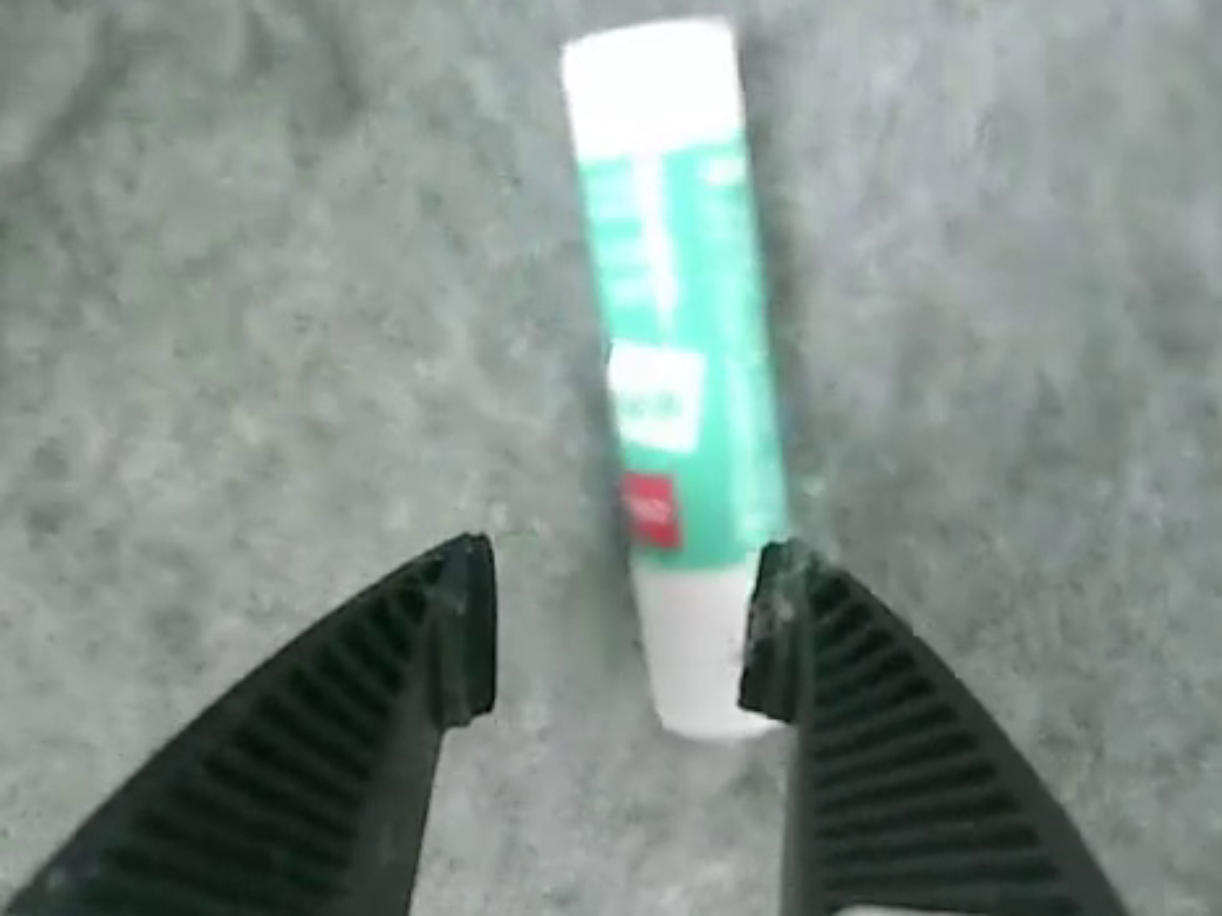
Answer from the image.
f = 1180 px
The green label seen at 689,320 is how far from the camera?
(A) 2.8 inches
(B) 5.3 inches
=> B
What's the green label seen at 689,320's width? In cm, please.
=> 1.9 centimetres.
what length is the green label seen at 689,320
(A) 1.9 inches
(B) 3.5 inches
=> A
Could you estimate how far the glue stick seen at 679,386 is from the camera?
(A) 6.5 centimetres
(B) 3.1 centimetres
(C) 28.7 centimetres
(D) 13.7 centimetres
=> D
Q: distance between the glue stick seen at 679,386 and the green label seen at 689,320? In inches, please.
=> 0.3 inches.
